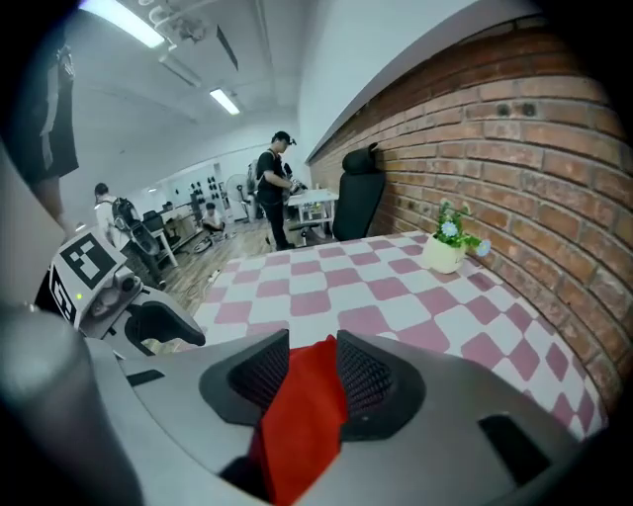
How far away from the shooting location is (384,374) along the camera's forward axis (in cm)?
5.7

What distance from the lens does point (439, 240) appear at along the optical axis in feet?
1.002

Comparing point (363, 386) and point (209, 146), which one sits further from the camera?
point (209, 146)

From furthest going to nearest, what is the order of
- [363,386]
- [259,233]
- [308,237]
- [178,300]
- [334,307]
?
[259,233]
[178,300]
[308,237]
[334,307]
[363,386]

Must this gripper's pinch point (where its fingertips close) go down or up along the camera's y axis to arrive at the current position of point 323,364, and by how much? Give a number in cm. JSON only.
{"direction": "down", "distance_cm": 10.1}

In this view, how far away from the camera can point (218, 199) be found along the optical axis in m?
3.993

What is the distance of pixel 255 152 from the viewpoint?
349.5 centimetres

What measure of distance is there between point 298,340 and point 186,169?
5875mm

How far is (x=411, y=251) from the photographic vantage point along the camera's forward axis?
0.425 metres

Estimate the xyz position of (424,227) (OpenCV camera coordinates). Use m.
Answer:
(0.476, -0.131, 0.541)

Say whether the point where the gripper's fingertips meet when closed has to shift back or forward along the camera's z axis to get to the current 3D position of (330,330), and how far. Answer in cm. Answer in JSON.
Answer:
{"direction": "forward", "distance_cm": 13.5}

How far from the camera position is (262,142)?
337.9cm

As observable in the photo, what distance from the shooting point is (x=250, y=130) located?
10.497ft

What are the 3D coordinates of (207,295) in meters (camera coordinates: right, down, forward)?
(-0.285, 0.102, 0.350)

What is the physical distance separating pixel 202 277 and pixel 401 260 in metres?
2.337

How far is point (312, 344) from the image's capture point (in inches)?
8.78

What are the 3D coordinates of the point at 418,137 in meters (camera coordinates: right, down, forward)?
(0.426, -0.485, 0.426)

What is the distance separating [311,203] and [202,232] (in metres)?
4.029

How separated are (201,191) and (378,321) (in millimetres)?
5540

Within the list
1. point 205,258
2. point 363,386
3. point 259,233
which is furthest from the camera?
point 259,233

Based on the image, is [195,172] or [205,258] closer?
[205,258]

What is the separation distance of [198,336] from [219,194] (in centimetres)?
510.5

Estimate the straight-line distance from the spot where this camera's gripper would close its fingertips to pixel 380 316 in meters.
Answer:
0.201

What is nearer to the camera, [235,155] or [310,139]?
[310,139]

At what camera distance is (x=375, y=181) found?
2.254 feet

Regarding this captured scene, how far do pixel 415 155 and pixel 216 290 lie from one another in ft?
2.882

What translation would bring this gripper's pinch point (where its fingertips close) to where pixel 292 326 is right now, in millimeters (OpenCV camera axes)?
(-30, 71, 151)
